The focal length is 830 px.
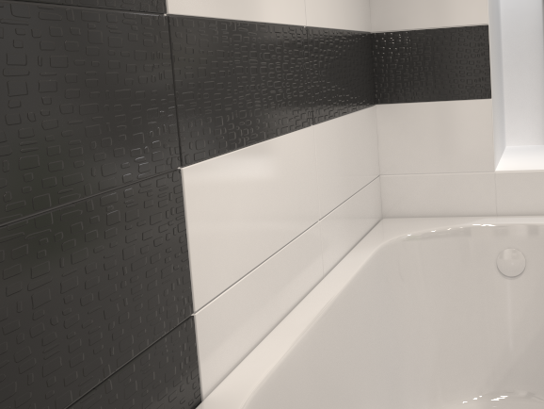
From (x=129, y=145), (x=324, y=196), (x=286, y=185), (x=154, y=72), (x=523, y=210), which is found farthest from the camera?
(x=523, y=210)

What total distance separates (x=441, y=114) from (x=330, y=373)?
4.54ft

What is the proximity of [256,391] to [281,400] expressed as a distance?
14cm

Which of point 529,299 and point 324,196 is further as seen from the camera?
point 529,299

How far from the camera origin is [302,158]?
2298mm

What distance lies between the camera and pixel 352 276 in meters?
2.46

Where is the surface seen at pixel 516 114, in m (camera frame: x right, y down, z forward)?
(1.16, -0.43, 3.88)

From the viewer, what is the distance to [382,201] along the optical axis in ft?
10.8

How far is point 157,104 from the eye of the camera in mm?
1482

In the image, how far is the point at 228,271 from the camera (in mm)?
1777

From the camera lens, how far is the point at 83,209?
125 cm

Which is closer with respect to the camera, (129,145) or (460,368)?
(129,145)

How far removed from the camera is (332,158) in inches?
102

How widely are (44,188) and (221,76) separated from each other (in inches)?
26.5

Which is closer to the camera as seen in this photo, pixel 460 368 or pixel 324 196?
pixel 324 196

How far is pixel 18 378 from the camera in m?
1.11

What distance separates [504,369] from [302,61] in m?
1.46

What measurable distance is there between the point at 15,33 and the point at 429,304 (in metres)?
2.18

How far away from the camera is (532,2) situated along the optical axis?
376cm

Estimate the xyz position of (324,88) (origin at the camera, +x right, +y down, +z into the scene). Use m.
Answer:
(0.16, -0.35, 2.52)

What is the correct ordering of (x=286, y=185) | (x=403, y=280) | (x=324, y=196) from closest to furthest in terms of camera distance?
1. (x=286, y=185)
2. (x=324, y=196)
3. (x=403, y=280)

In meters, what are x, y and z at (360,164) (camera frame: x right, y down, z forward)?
(0.31, -0.14, 2.96)

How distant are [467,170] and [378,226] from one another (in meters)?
0.41
